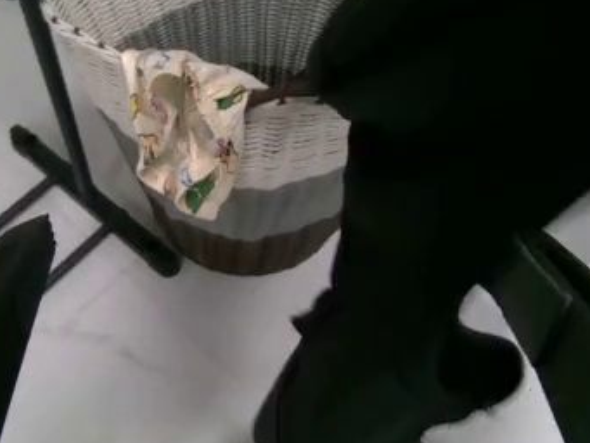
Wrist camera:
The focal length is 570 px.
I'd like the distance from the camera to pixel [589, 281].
Its depth is about 19.1 cm.
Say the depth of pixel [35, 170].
Roughly 97.1 cm from the viewpoint.
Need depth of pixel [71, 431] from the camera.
Depth: 76.8 cm.
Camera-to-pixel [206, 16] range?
I'd estimate 81.6 cm.
